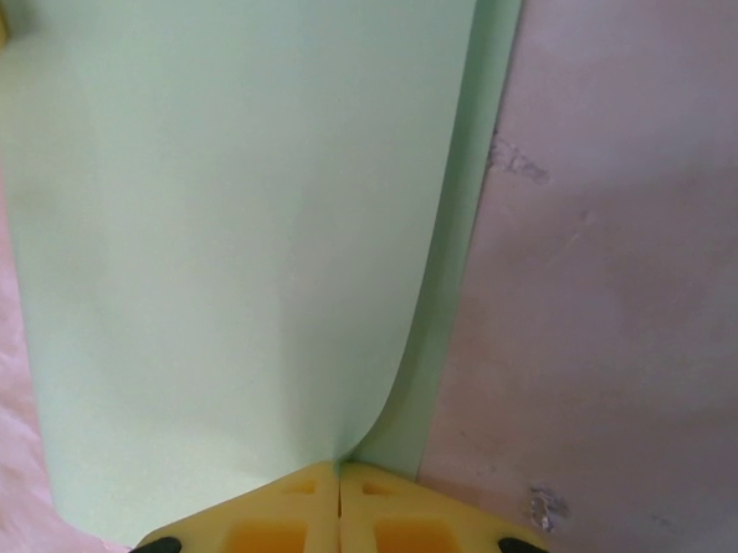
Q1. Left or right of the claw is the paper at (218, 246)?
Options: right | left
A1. left

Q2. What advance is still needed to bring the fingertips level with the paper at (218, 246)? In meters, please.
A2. 0.011 meters

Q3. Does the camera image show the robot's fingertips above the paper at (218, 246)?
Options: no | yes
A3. no

